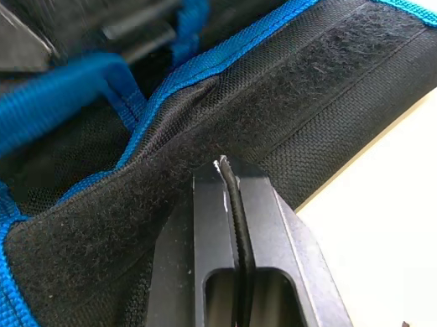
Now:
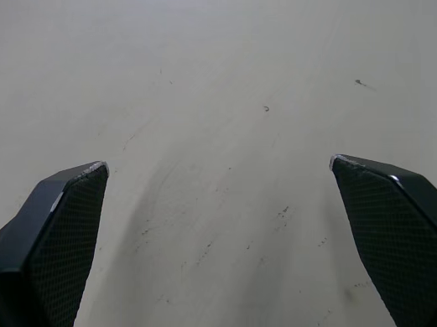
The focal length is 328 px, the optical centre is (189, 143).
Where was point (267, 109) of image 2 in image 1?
out of view
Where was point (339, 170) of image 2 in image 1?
on the gripper
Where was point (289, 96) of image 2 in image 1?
out of view
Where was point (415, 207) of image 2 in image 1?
on the gripper
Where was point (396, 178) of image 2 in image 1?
on the gripper
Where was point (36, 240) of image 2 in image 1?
on the gripper
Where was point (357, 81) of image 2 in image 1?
out of view
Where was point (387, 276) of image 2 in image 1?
on the gripper
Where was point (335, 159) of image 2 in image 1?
on the gripper
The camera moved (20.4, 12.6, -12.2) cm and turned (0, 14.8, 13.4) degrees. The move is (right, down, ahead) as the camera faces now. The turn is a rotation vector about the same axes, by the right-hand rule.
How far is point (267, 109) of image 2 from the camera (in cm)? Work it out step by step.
Match in image 1: out of view, so can't triangulate
Depth by eye ≈ 14.5 cm
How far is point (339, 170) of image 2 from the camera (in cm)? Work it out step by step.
Match in image 1: it moves with the camera, so can't triangulate
Depth by eye ≈ 10.0 cm
